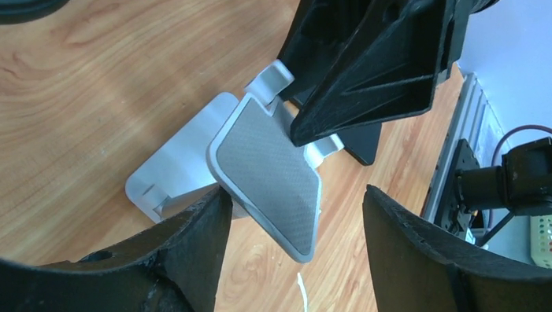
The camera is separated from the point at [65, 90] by 20.6cm.
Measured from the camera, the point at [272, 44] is 32.2cm away.
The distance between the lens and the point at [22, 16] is 19.4cm.
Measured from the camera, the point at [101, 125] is 21.4cm away.
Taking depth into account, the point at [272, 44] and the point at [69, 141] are 19.2cm apart.
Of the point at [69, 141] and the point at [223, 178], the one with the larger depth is the point at [69, 141].
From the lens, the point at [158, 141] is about 23.5cm away.
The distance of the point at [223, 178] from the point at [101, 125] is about 12.6cm.
